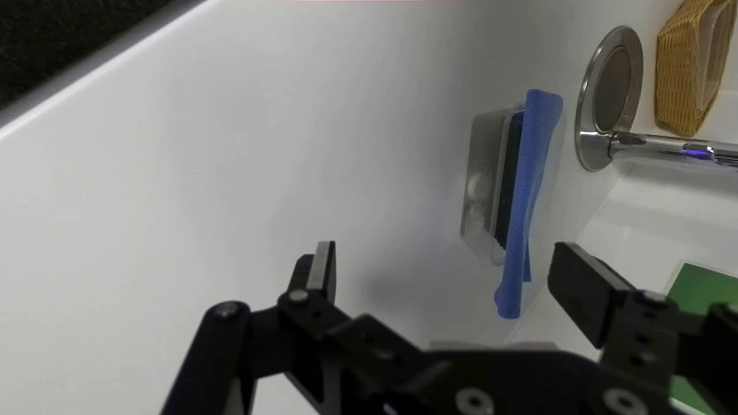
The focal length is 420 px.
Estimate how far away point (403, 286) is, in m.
0.430
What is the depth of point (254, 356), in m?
0.110
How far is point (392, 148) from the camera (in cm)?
37.2
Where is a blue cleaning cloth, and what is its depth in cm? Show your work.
Location: (544, 102)
Edges: (504, 317), (546, 92)
Apparent span = √((546 − 504)² + (317 − 92)²) = 229 px
Real span ≈ 20.3 cm
Depth = focal length × real span ÷ apparent span = 420 × 20.3 ÷ 229 = 37.2 cm
